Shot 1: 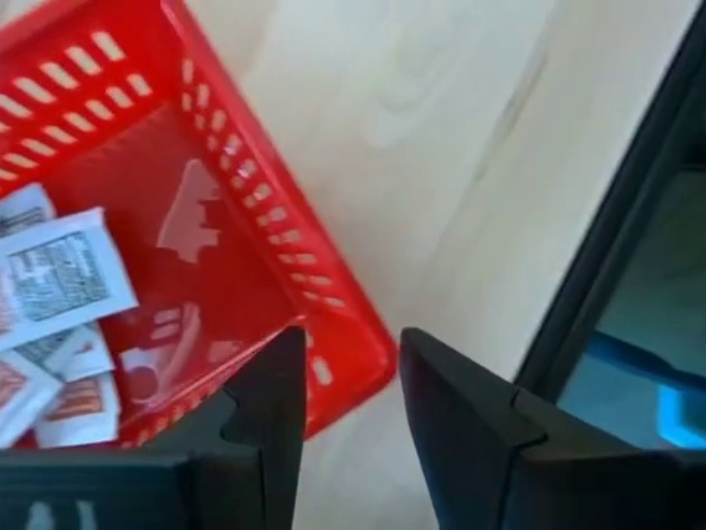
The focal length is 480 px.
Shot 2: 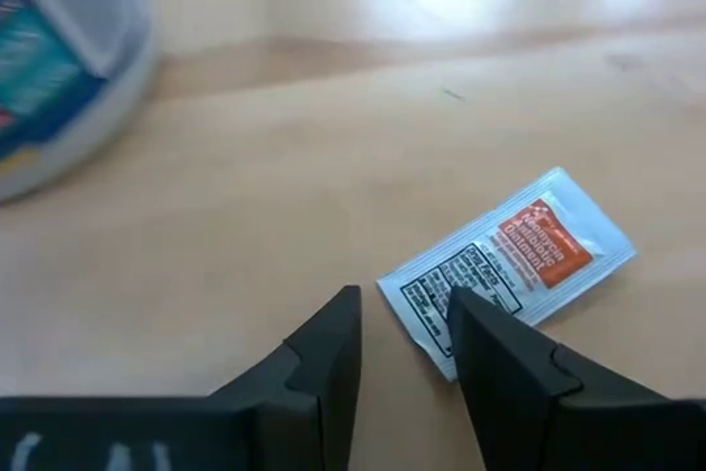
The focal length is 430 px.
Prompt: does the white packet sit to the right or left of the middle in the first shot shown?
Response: Left.

